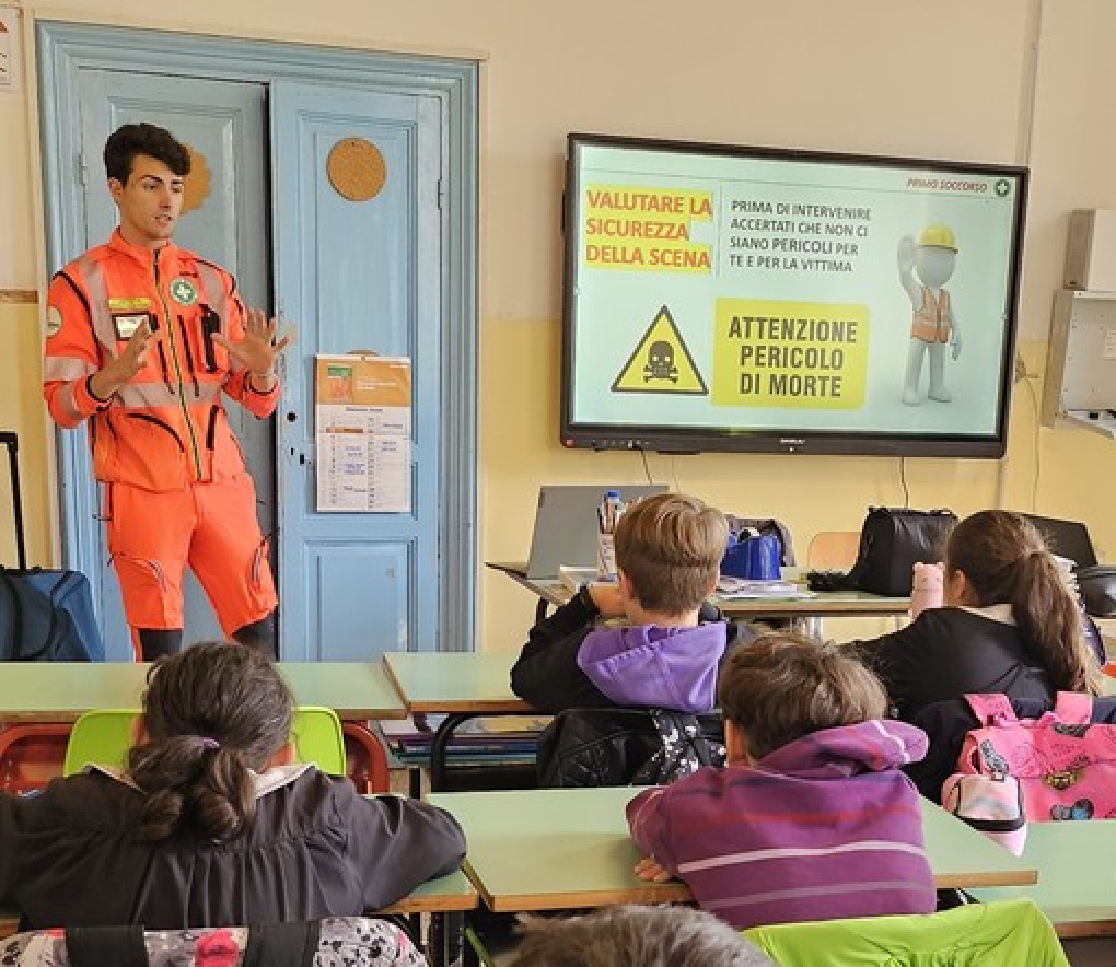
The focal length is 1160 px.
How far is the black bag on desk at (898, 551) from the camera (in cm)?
339.8
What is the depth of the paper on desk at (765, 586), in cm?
329.7
